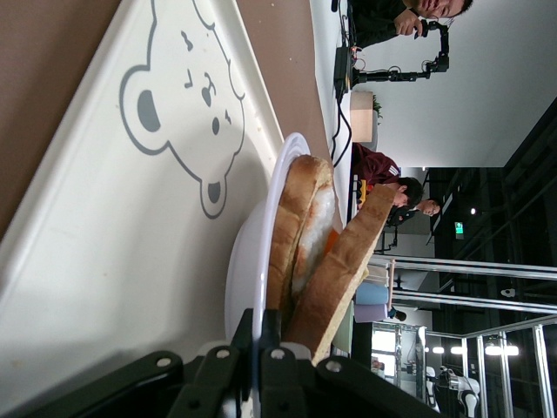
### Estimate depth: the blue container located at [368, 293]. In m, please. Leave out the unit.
1.135

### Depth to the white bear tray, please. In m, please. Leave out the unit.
0.127

